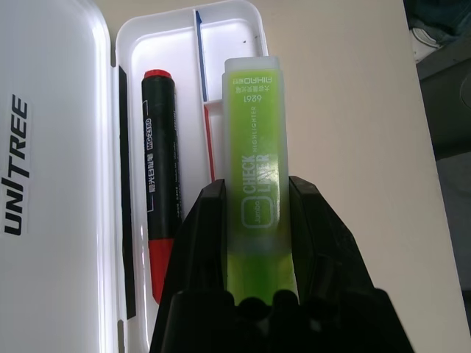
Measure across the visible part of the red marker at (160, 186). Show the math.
Physical size: about 1.7 cm
Edge pixels: (145, 187), (179, 186)
Apparent size = sqrt((179 - 145)^2 + (187 - 186)^2) = 34 px
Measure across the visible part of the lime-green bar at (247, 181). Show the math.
Physical size: about 2.3 cm
Edge pixels: (225, 183), (288, 178)
Apparent size = sqrt((288 - 225)^2 + (183 - 178)^2) = 63 px
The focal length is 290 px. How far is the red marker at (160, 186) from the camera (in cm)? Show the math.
Distance from the camera = focal length * physical size / apparent size = 290 * 1.7 / 34 = 14.5 cm
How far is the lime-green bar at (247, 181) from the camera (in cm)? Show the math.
Distance from the camera = focal length * physical size / apparent size = 290 * 2.3 / 63 = 10.6 cm
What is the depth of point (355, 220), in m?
0.15
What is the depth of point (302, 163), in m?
0.16
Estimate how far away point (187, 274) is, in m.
0.07
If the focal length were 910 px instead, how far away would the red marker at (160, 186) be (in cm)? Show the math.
Distance from the camera = focal length * physical size / apparent size = 910 * 1.7 / 34 = 45.5 cm
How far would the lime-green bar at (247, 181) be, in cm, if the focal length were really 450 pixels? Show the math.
Distance from the camera = focal length * physical size / apparent size = 450 * 2.3 / 63 = 16.4 cm
